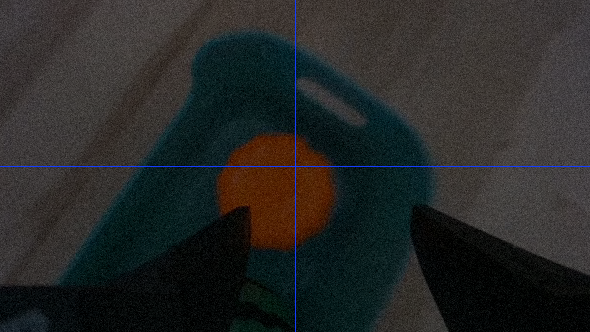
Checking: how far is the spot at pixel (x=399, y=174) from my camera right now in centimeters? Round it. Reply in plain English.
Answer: About 15 cm.
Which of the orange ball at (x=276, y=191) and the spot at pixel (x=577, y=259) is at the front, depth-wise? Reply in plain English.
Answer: The orange ball at (x=276, y=191) sits closer.
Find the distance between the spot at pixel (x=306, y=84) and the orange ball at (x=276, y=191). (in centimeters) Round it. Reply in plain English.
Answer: They're about 5 cm apart.
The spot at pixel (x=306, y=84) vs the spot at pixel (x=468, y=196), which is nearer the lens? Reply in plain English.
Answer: The spot at pixel (x=306, y=84), I think.
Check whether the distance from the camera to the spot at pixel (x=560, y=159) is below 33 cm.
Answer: yep
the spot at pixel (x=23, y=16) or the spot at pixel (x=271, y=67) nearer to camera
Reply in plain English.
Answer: The spot at pixel (x=271, y=67) sits closer.
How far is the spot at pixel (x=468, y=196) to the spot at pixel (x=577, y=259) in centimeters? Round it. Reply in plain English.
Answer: My estimate is 10 cm.
